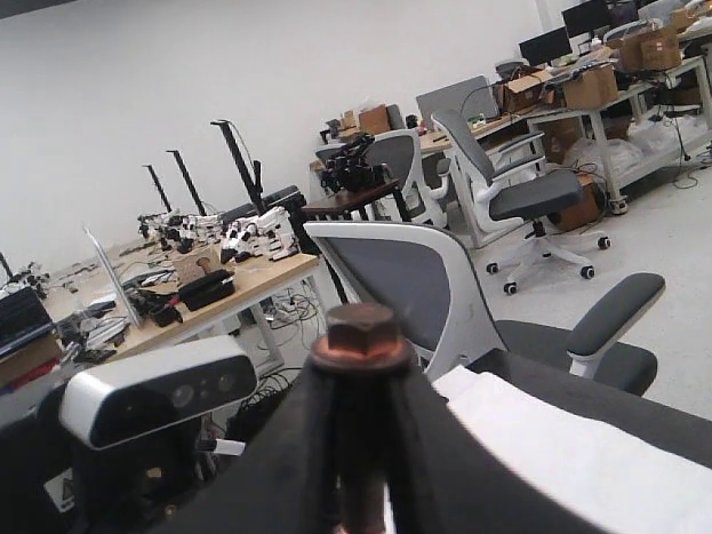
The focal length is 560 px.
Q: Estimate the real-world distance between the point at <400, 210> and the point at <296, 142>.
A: 3.30 metres
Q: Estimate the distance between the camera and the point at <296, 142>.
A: 5.32 metres
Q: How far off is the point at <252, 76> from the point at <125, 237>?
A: 1.85 metres
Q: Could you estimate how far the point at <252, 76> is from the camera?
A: 5.14 metres
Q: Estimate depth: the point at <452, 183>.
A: 3.41 metres
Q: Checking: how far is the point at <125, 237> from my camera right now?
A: 4.91 metres
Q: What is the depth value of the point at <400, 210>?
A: 2.26 metres
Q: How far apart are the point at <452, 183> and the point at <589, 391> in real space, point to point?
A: 2.78 metres
